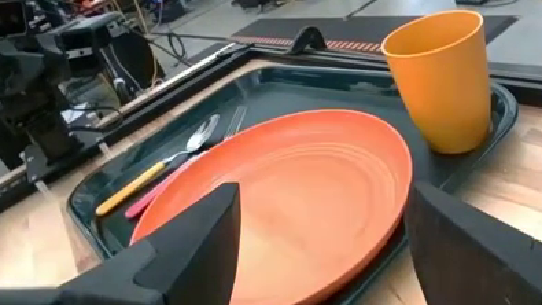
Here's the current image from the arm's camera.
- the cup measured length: 12 cm
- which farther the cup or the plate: the plate
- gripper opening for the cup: 7 cm
